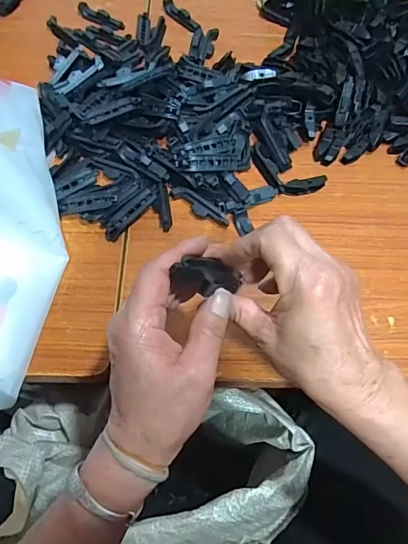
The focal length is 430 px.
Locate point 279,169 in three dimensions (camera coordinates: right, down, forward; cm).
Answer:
(9.0, -12.3, 51.3)

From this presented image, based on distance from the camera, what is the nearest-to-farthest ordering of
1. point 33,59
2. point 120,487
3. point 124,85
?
point 120,487 < point 124,85 < point 33,59

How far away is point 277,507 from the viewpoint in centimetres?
43.0

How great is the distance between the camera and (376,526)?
1.503 ft

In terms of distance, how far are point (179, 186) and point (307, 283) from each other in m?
0.26

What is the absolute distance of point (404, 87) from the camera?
531mm

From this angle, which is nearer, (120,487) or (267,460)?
(120,487)

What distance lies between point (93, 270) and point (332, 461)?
346 millimetres

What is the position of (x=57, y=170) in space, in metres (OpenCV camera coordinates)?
(-0.169, -0.117, 0.494)

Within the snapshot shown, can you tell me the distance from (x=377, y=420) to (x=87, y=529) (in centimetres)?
18.8

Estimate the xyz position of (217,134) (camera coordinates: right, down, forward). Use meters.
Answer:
(0.016, -0.163, 0.505)

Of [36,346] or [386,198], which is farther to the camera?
[386,198]

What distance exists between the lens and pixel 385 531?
1.496 feet

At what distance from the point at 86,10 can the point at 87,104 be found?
206 millimetres

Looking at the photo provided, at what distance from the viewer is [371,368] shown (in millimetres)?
271

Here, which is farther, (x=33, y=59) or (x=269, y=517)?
(x=33, y=59)

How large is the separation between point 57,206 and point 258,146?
245 millimetres

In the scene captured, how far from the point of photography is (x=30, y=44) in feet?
2.05

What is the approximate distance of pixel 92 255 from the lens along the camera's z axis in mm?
464

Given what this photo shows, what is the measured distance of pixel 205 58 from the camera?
0.59 m

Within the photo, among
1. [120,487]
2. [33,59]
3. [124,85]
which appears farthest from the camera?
[33,59]

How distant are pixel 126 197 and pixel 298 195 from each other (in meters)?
0.20

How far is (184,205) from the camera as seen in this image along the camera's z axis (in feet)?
1.62
